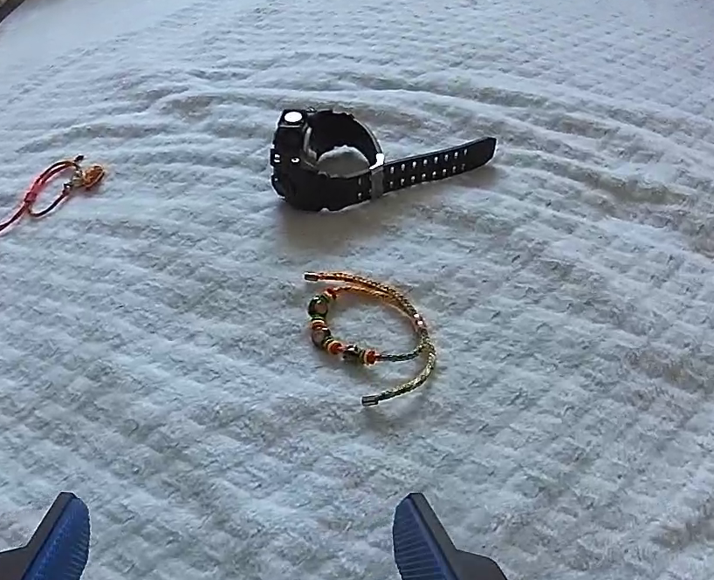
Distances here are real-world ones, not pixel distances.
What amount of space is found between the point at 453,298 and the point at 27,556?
0.705 feet

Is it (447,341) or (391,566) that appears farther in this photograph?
(447,341)

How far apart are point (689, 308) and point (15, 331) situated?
0.379 m

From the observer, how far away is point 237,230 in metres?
0.302

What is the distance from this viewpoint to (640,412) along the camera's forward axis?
0.693ft

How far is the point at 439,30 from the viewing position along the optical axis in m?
0.465

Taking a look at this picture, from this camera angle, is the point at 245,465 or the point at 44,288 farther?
the point at 44,288

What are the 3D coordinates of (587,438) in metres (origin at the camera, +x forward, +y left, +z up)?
(0.206, -0.100, -0.057)

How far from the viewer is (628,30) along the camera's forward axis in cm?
47.1

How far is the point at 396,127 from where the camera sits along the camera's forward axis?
35.6cm

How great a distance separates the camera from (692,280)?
0.835ft

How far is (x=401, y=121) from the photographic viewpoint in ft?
1.173

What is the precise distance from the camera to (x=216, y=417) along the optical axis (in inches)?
8.81

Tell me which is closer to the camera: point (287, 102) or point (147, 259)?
point (147, 259)

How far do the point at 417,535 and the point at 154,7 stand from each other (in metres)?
0.744

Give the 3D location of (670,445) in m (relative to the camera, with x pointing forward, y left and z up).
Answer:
(0.200, -0.141, -0.059)

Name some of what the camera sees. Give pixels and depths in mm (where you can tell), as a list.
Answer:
- bed [545, 440]: 207 mm
- red cord bracelet [47, 195]
- black wristwatch [326, 165]
- beaded green-and-gold bracelet [370, 335]

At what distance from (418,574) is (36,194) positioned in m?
0.398
